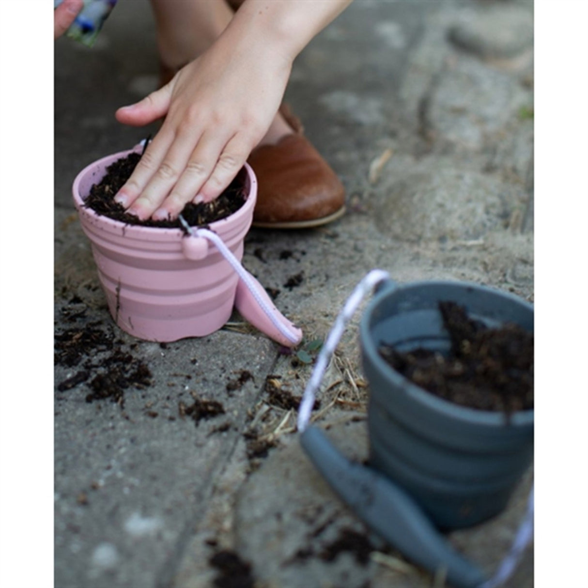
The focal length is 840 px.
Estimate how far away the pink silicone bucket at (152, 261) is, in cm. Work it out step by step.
Edges: (141, 145), (141, 340)
Physical size ≈ 14.0 cm
Apparent size = 340 − 145 = 195 px
Depth = focal length × physical size / apparent size = 840 × 14.0 / 195 = 60.3 cm
